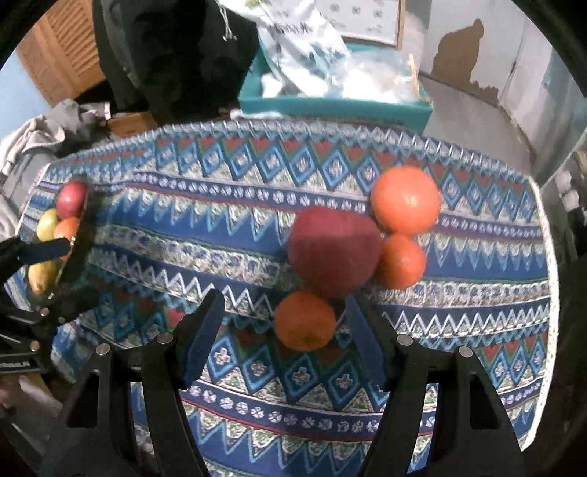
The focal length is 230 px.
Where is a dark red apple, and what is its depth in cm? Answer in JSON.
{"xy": [334, 251], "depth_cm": 14.6}
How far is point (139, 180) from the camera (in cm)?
24.0
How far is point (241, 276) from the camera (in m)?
0.205
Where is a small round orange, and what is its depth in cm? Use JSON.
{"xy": [305, 321], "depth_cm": 14.8}
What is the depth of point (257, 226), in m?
0.223
